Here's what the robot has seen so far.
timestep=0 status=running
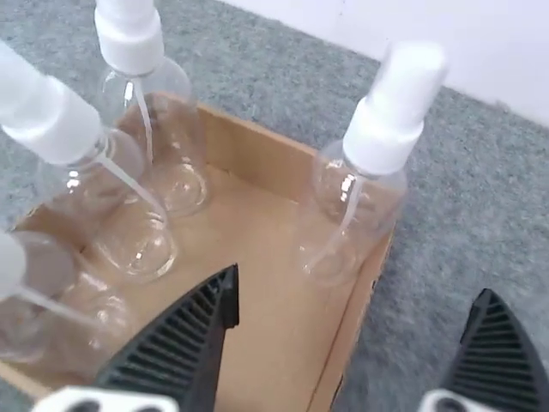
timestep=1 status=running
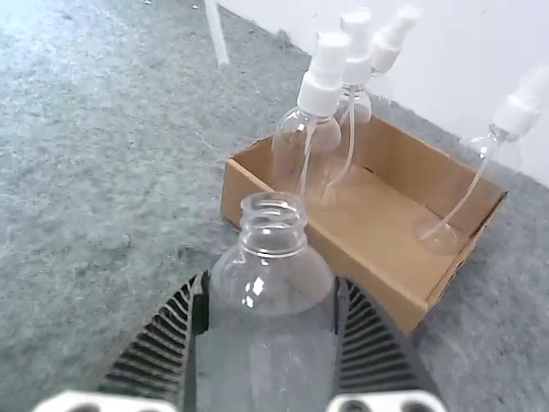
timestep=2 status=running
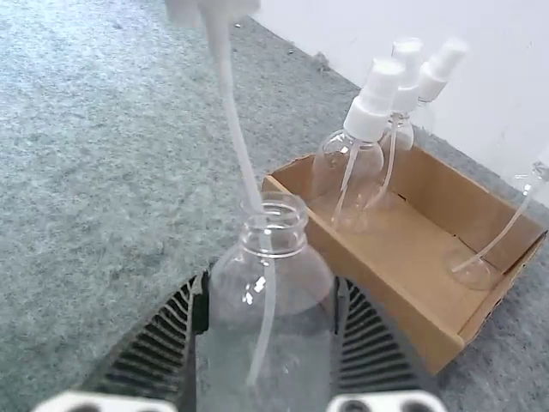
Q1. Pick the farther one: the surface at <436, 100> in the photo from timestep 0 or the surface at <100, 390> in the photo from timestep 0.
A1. surface at <436, 100> in the photo from timestep 0

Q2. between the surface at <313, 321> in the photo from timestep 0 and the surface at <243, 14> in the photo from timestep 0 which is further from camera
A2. surface at <243, 14> in the photo from timestep 0

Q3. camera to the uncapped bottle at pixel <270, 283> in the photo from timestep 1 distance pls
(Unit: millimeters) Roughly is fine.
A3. 118

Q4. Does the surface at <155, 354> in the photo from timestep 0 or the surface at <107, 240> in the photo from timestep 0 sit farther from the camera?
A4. surface at <107, 240> in the photo from timestep 0

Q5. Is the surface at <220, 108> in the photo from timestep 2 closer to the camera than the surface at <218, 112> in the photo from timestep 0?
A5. No

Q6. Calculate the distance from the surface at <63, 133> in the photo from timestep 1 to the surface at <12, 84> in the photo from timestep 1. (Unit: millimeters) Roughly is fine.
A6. 95

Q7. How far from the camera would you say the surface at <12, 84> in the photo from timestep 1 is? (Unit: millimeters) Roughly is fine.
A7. 364

